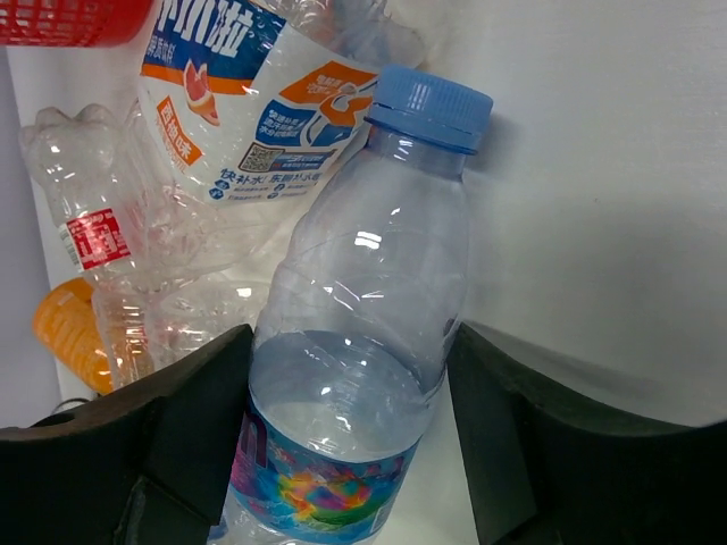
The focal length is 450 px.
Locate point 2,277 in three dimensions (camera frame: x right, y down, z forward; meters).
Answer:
(-0.485, 0.002, 0.593)

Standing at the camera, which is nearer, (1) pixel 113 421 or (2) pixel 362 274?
(1) pixel 113 421

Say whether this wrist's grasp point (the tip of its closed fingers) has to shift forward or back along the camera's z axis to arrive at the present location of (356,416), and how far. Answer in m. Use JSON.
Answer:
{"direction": "back", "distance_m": 0.033}

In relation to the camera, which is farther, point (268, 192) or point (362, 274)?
point (268, 192)

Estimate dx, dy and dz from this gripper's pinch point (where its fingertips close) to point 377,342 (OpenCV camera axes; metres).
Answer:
(0.008, -0.002, -0.033)

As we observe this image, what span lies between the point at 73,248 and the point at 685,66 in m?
0.300

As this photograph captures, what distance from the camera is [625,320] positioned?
0.113 metres

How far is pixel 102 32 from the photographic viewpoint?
0.269 m

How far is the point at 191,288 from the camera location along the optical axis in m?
0.246

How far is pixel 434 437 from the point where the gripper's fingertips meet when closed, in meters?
0.054

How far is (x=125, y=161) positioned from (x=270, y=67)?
0.723ft

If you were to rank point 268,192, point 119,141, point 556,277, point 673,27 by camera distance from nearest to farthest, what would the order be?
point 673,27, point 556,277, point 268,192, point 119,141

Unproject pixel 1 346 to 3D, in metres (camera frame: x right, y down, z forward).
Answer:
(-0.500, 0.098, 0.609)

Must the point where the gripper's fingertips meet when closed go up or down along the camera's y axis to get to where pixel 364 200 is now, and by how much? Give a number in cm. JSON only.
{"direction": "up", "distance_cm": 3.9}

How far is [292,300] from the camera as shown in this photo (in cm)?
12.3

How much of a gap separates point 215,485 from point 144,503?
0.037m

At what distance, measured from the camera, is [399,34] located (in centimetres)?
11.4

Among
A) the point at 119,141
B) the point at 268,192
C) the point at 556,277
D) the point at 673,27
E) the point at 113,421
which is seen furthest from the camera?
the point at 119,141

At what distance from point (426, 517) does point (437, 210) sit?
12.7cm

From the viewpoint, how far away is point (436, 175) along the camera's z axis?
0.389ft

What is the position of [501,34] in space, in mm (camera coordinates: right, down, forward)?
(37, -66, 122)

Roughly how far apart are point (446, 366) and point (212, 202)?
95 millimetres

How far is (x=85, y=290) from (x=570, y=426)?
13.33 inches

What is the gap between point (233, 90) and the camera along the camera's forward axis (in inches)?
4.53

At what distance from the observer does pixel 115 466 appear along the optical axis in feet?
0.220

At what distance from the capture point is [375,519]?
0.137 meters

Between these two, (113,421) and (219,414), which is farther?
(219,414)
